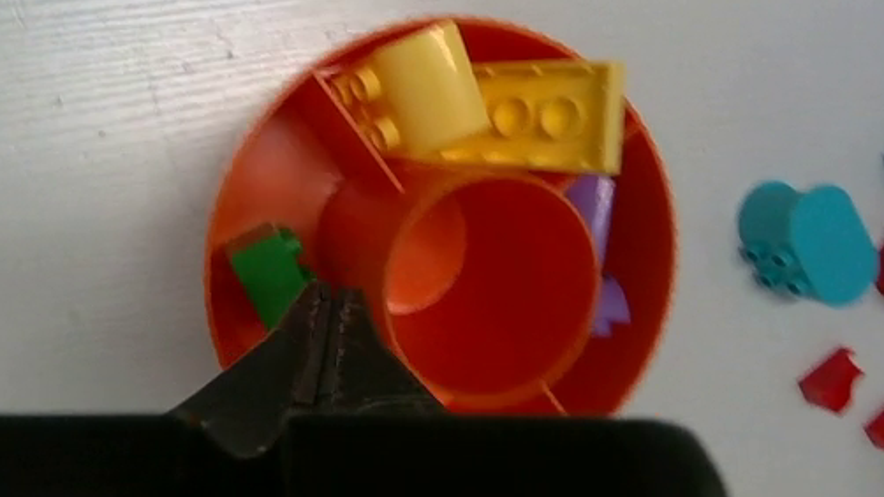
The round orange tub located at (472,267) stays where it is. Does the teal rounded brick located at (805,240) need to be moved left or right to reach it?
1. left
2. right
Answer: 1.
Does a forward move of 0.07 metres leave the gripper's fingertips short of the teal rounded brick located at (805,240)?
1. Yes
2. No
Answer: 1.
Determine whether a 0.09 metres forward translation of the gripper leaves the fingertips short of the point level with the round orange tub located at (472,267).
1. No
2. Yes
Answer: 1.
